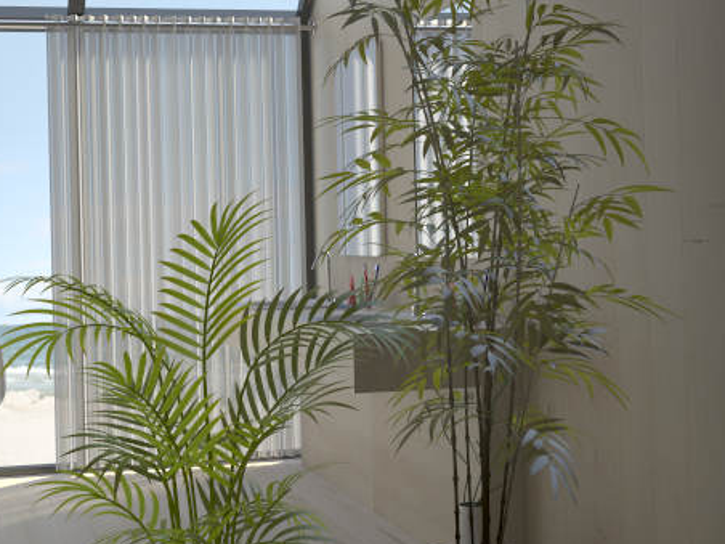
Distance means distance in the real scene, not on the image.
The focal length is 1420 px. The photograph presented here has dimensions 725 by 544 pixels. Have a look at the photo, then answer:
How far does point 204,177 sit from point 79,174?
1.89ft

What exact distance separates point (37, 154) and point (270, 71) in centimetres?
1037

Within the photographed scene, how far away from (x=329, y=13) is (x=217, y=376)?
176cm

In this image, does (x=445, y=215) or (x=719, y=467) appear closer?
(x=445, y=215)

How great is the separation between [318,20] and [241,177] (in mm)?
824

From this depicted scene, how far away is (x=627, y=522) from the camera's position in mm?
3704

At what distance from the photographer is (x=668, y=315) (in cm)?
346

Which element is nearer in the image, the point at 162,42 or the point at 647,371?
the point at 647,371

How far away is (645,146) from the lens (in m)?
3.53

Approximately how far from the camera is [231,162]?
6616 mm

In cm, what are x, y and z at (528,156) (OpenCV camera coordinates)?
(38, -27, 328)

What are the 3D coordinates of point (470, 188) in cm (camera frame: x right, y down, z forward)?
(23, -18, 298)

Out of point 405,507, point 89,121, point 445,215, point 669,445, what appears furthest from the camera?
point 89,121

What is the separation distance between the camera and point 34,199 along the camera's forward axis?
53.9 feet

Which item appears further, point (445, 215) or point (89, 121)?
point (89, 121)

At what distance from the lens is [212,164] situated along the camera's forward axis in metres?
6.62

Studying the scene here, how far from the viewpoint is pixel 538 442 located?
298 cm

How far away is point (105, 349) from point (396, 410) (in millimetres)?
1890

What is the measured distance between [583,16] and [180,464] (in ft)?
5.81

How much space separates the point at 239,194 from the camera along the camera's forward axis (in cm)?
666

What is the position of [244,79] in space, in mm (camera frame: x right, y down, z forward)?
(-554, -904, 6619)

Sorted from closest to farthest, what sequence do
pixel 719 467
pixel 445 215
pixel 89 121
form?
pixel 445 215 < pixel 719 467 < pixel 89 121

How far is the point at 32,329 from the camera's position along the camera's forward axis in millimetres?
16481
